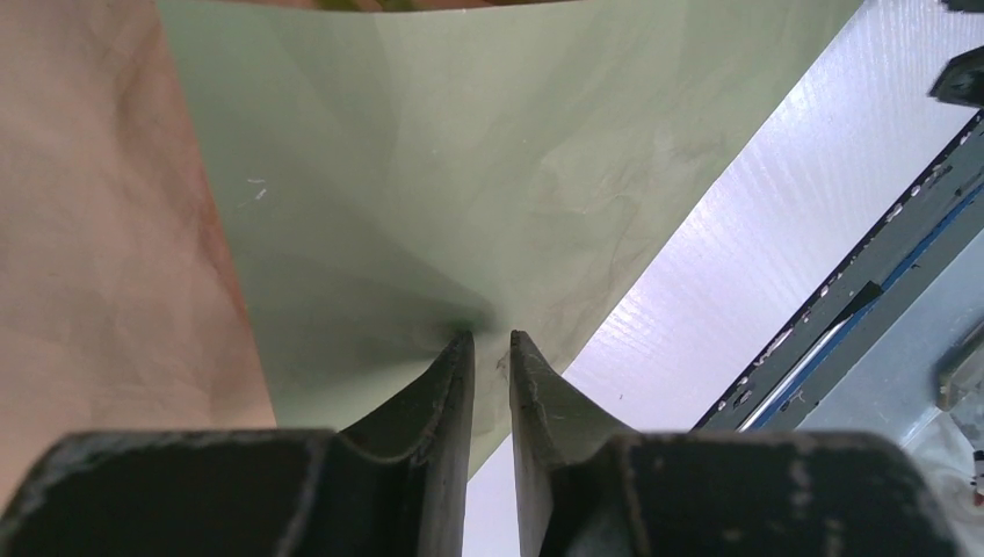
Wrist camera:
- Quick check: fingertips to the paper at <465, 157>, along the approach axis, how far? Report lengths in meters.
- 0.017 m.
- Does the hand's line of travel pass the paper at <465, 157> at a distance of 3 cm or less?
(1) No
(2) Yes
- 1
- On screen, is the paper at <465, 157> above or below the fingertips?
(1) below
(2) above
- 2
